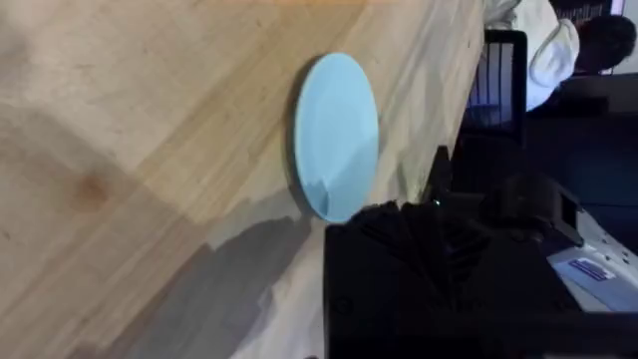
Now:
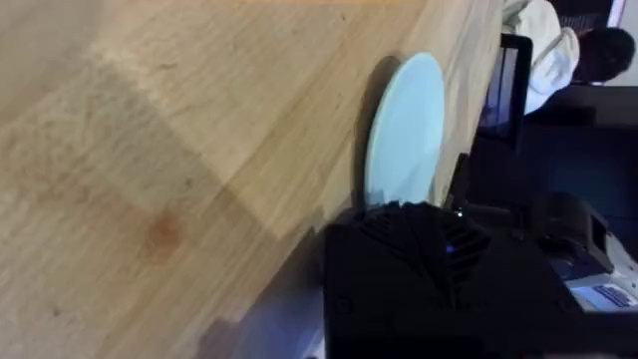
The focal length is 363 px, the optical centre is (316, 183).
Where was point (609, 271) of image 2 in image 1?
[579, 245]
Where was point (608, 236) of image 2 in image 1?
[580, 213]
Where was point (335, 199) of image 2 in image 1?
[272, 177]
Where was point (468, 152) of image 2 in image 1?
[449, 144]
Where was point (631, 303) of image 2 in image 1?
[608, 276]
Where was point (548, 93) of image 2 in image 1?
[552, 85]
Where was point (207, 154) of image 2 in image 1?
[127, 131]
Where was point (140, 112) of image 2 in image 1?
[63, 98]
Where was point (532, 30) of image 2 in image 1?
[528, 24]
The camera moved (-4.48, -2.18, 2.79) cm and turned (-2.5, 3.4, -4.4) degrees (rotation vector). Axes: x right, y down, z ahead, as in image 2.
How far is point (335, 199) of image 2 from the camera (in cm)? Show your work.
In image 1: (272, 177)
Lens distortion: small
Without the rotation = (272, 177) rotated by (2.5, -3.4, 4.4) degrees = (251, 157)
Parallax in x = 251 - 335 = -84 px
Pixels from centre = 251 - 316 = -65 px
Depth = (focal length * move right - pixels from centre * move ahead) / parallax = (363 * (-4.48) - (-65) * 2.79) / (-84) = (-1626.24 - (-181.35)) / (-84) = -1444.89 / (-84) = 17.2 cm
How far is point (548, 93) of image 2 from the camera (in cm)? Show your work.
In image 1: (552, 85)
Lens distortion: small
Without the rotation = (552, 85) rotated by (2.5, -3.4, 4.4) degrees = (532, 89)
Parallax in x = 532 - 548 = -16 px
Pixels from centre = 532 - 316 = 216 px
Depth = (focal length * move right - pixels from centre * move ahead) / parallax = (363 * (-4.48) - 216 * 2.79) / (-16) = (-1626.24 - 602.64) / (-16) = -2228.88 / (-16) = 139.3 cm
